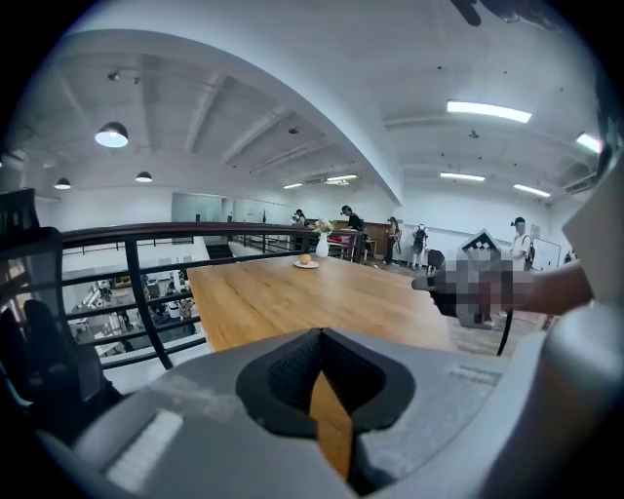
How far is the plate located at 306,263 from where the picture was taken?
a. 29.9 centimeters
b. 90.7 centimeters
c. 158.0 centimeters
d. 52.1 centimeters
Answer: b
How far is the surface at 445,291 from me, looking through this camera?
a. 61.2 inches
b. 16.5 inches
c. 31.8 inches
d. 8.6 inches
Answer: d
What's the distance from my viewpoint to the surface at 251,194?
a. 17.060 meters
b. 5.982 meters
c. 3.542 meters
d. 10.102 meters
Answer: b
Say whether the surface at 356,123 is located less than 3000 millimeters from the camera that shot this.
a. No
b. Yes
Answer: b
